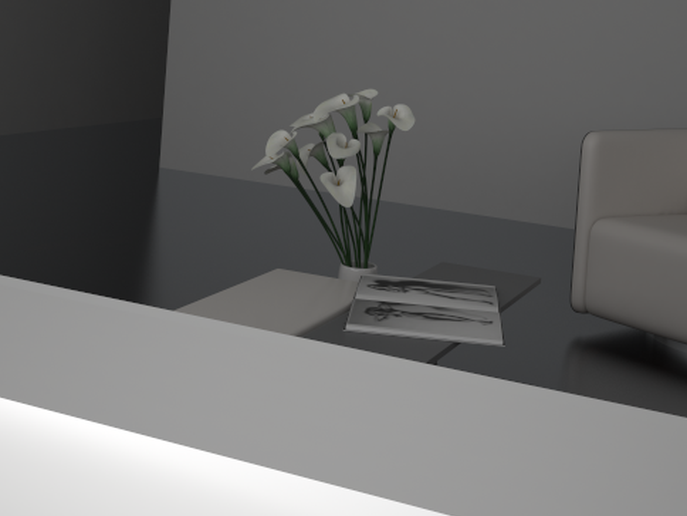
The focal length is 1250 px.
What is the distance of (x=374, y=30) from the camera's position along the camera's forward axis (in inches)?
253

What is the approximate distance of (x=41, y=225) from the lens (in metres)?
5.31

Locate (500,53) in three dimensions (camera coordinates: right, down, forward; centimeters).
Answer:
(78, -101, 617)

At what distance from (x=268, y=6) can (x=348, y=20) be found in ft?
1.58

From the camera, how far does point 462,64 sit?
20.5 feet

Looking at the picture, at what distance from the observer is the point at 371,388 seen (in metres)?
0.44

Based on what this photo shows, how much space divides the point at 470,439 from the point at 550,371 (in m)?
3.46

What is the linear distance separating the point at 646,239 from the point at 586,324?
1.51ft

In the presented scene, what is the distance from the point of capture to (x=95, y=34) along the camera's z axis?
8652 mm

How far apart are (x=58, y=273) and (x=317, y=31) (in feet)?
8.40

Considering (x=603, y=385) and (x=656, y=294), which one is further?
(x=656, y=294)

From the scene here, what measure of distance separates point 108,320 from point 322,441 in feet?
0.47

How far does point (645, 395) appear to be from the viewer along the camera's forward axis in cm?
365

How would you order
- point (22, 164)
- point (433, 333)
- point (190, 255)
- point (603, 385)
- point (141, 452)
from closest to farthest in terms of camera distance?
point (141, 452)
point (433, 333)
point (603, 385)
point (190, 255)
point (22, 164)

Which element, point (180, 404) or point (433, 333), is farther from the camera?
point (433, 333)

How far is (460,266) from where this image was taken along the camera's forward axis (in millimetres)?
3614

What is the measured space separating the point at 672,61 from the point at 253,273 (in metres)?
2.37

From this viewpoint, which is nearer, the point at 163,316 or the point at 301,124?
the point at 163,316

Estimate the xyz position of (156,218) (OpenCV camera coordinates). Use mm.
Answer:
(-834, -178, 5647)

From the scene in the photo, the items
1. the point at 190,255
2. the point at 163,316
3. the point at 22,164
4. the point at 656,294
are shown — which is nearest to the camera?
the point at 163,316

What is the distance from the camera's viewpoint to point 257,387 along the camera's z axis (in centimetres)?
44

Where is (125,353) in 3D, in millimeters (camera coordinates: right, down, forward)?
(-78, 33, 462)

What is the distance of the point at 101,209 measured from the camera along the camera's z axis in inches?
226
